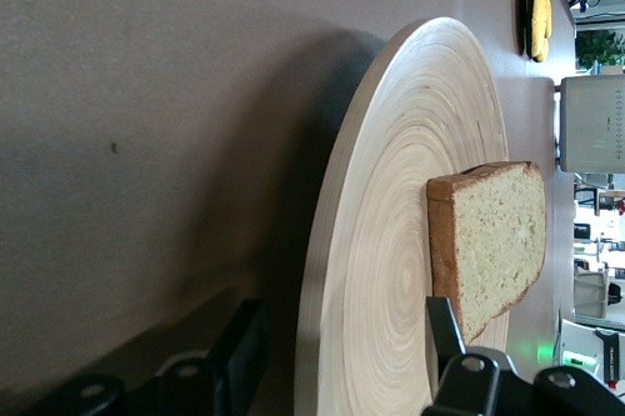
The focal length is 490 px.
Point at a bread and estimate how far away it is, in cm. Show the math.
Pixel: (486, 211)
Opposite edges: (483, 164), (493, 318)
Apparent span = √((493 - 483)² + (318 - 164)²) = 154 px
True span ≈ 10.9 cm
Depth = focal length · true span / apparent span = 490 · 10.9 / 154 = 34.7 cm
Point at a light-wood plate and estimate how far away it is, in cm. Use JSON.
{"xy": [421, 121], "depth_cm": 28.1}
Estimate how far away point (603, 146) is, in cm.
118.0
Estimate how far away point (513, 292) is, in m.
0.367
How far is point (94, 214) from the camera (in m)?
0.122
